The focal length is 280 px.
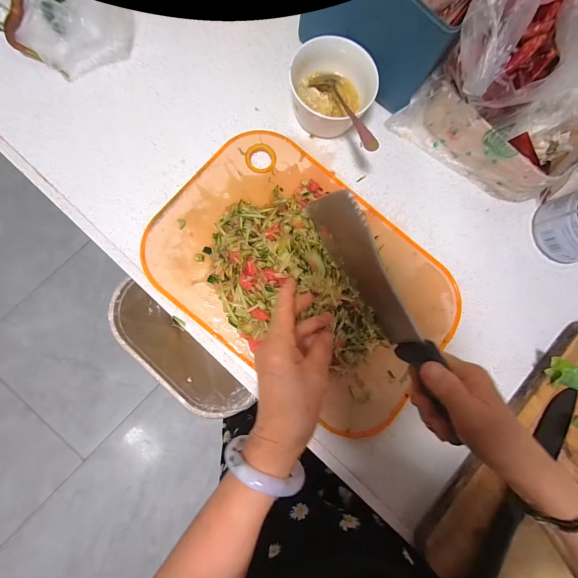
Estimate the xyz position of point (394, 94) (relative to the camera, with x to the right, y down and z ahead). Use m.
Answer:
(0.150, -0.276, 0.405)

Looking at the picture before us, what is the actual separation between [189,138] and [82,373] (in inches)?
41.50

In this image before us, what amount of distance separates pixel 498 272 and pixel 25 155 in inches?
26.58

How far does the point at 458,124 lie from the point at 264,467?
0.47 metres

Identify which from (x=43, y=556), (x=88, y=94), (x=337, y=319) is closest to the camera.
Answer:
(x=337, y=319)

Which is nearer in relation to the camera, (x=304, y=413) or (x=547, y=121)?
(x=304, y=413)

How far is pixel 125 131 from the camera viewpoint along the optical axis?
0.39m

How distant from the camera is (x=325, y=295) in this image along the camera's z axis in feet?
1.15

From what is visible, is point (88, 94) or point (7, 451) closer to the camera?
point (88, 94)

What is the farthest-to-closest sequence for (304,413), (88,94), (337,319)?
(88,94) > (337,319) > (304,413)

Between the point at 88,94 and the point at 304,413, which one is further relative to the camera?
the point at 88,94

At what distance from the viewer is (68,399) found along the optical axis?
1.06 meters

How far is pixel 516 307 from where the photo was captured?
419 millimetres

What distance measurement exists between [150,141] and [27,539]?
4.537 feet

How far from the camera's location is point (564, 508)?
21.5cm

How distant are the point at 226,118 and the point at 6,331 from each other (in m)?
1.18

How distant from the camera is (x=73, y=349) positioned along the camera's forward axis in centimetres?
105.3

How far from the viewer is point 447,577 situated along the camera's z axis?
0.33 metres

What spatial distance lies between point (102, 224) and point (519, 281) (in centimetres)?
59.3

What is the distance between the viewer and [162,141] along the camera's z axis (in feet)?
1.30

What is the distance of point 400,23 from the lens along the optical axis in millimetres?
349

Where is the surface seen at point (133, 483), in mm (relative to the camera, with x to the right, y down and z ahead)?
(-571, 713, 1043)

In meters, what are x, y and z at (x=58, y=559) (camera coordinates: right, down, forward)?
(-0.784, 0.921, 0.971)
